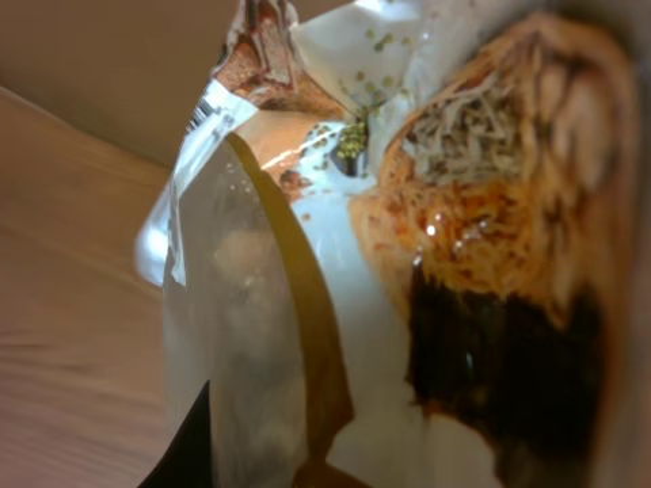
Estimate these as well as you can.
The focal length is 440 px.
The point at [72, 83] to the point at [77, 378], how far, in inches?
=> 14.5 inches
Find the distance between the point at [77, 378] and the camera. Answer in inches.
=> 15.3 inches
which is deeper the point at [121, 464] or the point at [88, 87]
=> the point at [88, 87]
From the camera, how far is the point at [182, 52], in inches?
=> 16.9 inches
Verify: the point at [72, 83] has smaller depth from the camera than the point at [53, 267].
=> no
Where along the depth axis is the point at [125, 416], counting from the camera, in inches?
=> 14.9 inches
